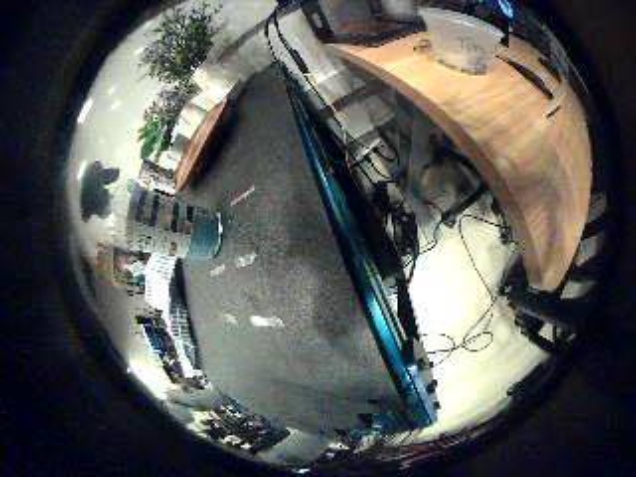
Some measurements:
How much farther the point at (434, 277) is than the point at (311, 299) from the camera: 60.2 cm.
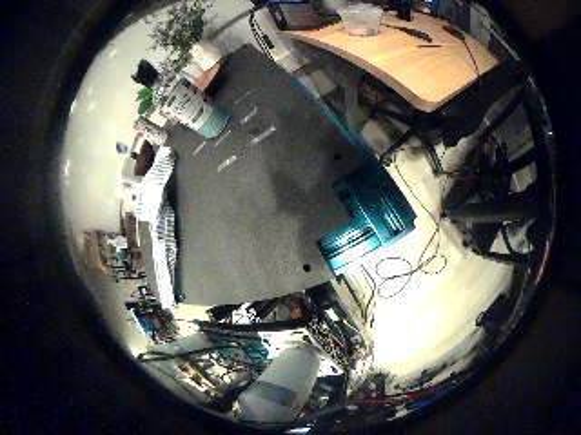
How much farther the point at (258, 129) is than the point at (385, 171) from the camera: 5.6 cm.
